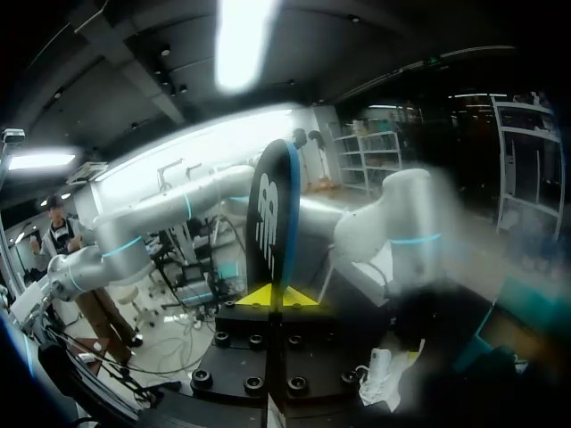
Q1. How much farther away does the spot at pixel column 219, row 137 sit than the spot at pixel column 359, row 298?
A1. 3.5 m.

Q2. Work out how far the spot at pixel column 150, row 337 is from the camera's viewpoint.
A2. 1.4 m.

Q3. Out of the spot at pixel column 259, row 78 and the spot at pixel column 265, row 87, which is closer in?
A3. The spot at pixel column 259, row 78.

Q4. I'd like the distance from the camera to the spot at pixel column 197, row 126.
A4. 4.0 m.

Q5. I'd like the distance from the camera to the spot at pixel column 203, row 133.
A5. 4.0 m.

Q6. How far would I have to move to get from the spot at pixel column 219, row 137 to the spot at pixel column 150, row 337 in a straight line?
A6. 4.2 m.

Q7. If you measured straight from the spot at pixel column 359, row 298 to the spot at pixel column 203, row 133 with a ruler, what would you get?
A7. 4.6 m.

